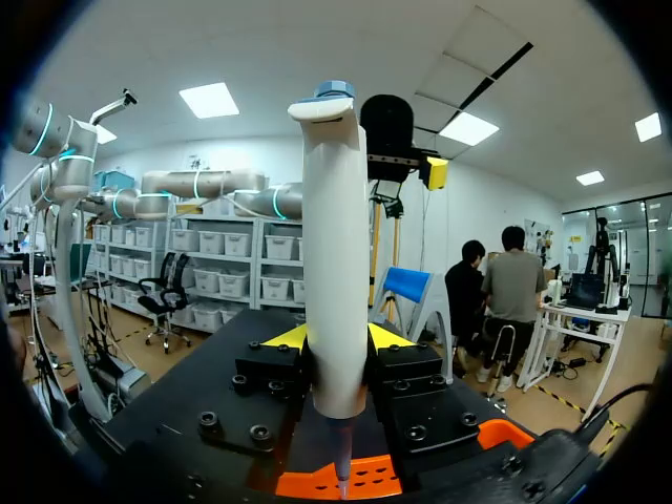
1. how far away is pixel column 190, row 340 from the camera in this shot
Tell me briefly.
Maybe 1.83 meters.
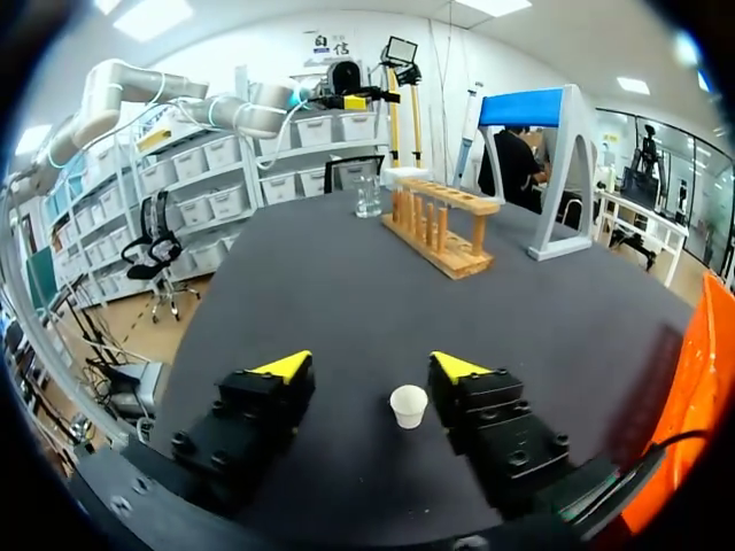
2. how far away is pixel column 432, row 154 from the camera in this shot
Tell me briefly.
Maybe 2.46 meters.
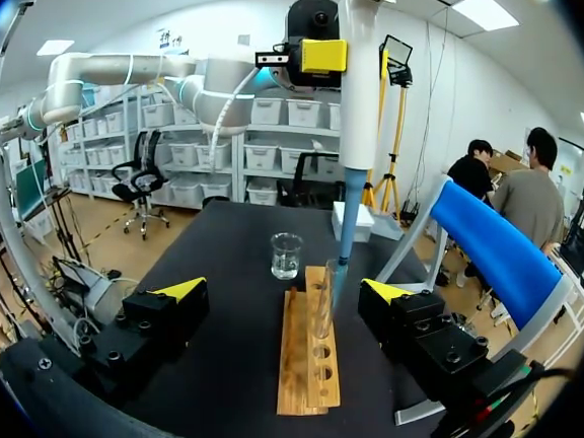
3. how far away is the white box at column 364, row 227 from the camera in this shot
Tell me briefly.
Maybe 0.57 meters.
